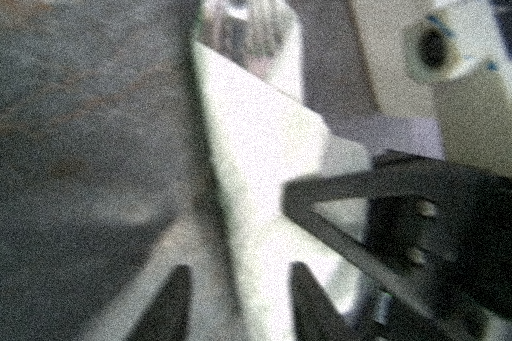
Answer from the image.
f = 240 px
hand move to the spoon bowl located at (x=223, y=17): 0.4 cm to the left, then 8.6 cm up, then 5.7 cm forward.
